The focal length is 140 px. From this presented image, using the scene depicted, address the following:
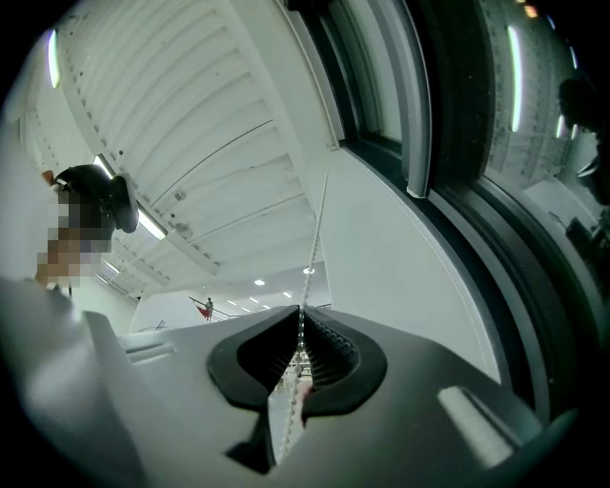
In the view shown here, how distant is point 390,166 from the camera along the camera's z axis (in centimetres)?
39.6

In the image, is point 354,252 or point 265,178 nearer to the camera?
point 354,252

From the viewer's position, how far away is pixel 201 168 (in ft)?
3.46

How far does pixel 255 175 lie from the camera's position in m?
1.18

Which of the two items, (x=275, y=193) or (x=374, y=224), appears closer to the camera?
(x=374, y=224)

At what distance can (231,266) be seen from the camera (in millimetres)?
2026

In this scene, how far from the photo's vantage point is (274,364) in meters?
0.07

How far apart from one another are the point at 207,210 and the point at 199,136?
2.517 ft

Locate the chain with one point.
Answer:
[315,239]

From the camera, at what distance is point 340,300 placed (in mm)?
228

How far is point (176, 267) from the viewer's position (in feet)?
7.11

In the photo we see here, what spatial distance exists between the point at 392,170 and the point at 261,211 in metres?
1.29

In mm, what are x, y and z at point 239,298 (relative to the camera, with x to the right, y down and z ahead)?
(-2475, 2307, 4952)

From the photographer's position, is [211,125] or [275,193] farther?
[275,193]

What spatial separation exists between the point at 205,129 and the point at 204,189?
1.882 feet

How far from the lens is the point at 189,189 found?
118.1 cm

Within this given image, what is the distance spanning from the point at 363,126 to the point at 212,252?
225.7 cm

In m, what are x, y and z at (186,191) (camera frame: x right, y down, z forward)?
(-1.216, -0.485, 1.189)
